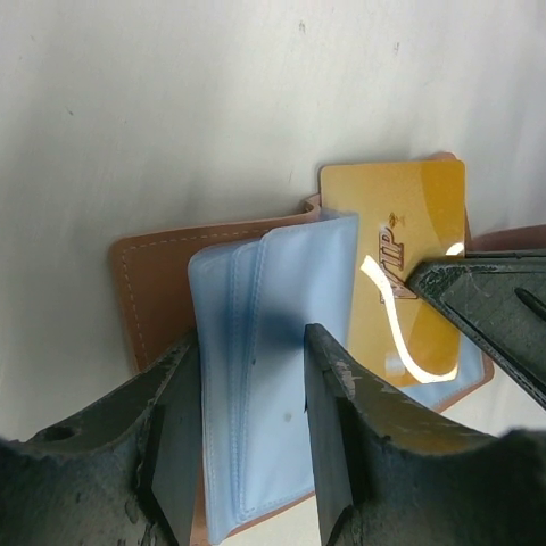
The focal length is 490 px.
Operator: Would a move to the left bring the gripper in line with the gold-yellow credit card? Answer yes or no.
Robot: No
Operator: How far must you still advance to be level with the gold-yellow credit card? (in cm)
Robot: Approx. 5.6 centimeters
